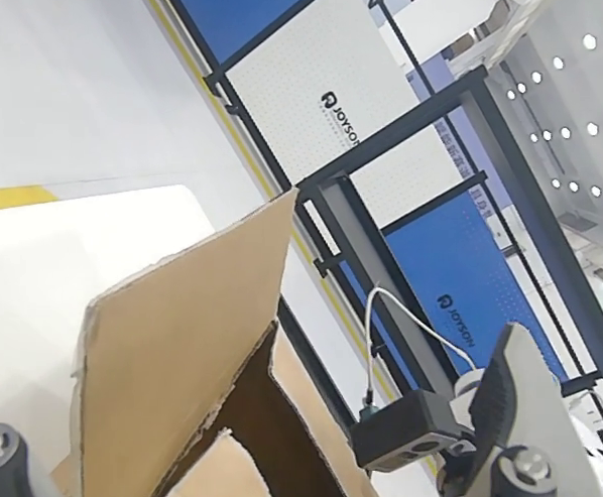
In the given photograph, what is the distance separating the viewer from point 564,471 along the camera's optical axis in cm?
8.8

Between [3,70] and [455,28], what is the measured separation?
13.185 feet

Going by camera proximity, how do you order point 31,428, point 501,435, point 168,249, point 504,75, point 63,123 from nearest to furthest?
point 501,435 < point 31,428 < point 168,249 < point 63,123 < point 504,75

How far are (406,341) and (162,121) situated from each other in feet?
6.075

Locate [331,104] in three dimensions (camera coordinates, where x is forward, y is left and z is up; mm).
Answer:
(3066, -176, 867)

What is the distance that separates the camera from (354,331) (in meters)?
3.263

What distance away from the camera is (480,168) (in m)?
3.002

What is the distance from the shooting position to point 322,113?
10.129ft

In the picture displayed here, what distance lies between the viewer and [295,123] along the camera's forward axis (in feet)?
10.310

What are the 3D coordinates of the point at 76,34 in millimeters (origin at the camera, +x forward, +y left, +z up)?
(2087, 961, 914)

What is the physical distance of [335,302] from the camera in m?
3.231

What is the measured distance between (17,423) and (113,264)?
229 millimetres

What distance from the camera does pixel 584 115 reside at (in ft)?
18.653

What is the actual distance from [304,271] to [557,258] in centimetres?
216.0

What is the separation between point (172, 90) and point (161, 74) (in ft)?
0.320

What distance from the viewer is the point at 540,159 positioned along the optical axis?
19.274ft

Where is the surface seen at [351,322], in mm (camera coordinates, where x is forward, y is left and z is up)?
(3330, -343, -507)

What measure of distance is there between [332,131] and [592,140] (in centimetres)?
407.3

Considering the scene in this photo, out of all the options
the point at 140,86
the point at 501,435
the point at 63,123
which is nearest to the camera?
the point at 501,435

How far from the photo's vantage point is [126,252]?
57.0 centimetres

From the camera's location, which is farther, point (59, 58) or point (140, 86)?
point (140, 86)

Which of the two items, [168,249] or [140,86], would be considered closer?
[168,249]

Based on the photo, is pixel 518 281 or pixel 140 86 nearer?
pixel 140 86
